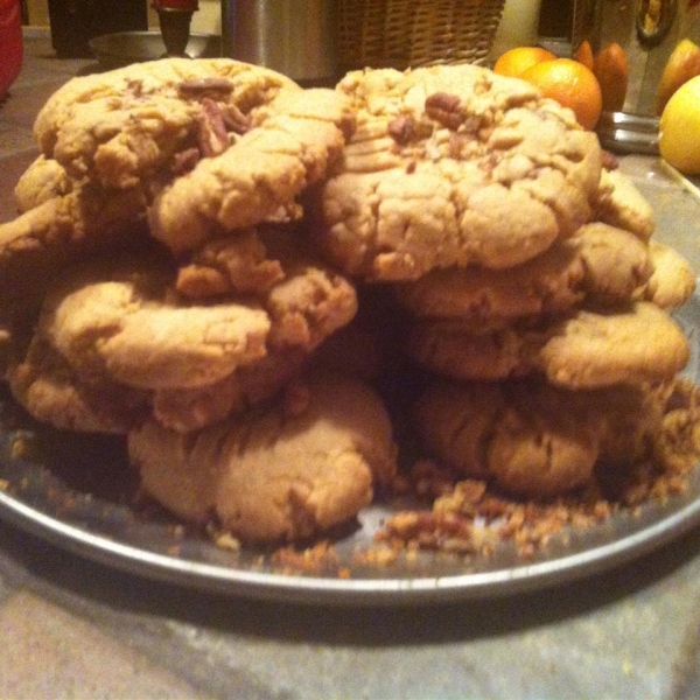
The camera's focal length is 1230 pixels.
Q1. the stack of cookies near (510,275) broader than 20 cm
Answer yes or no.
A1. No

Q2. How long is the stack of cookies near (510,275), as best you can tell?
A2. ~13.4 cm

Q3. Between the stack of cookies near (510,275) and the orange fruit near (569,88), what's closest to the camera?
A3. The stack of cookies

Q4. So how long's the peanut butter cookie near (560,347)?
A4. ~8.3 cm

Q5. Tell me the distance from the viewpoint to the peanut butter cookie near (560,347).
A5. ~35.8 cm

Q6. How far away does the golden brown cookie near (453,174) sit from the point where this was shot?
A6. ~36.3 cm

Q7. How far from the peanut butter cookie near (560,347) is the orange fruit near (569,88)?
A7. ~44.2 cm

